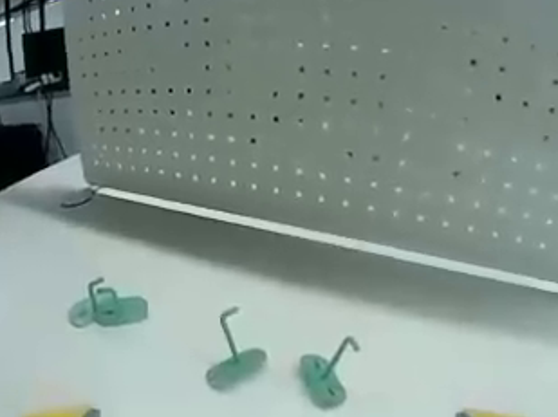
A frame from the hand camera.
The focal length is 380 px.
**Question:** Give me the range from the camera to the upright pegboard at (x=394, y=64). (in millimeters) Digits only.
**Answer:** 306

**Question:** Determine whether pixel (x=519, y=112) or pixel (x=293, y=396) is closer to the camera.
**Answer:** pixel (x=293, y=396)

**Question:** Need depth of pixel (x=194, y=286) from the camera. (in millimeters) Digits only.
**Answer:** 340

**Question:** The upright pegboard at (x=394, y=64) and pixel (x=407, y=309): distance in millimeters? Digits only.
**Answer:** 213

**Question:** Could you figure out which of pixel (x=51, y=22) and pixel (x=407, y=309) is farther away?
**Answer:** pixel (x=51, y=22)

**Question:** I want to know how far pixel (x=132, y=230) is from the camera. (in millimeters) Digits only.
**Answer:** 433

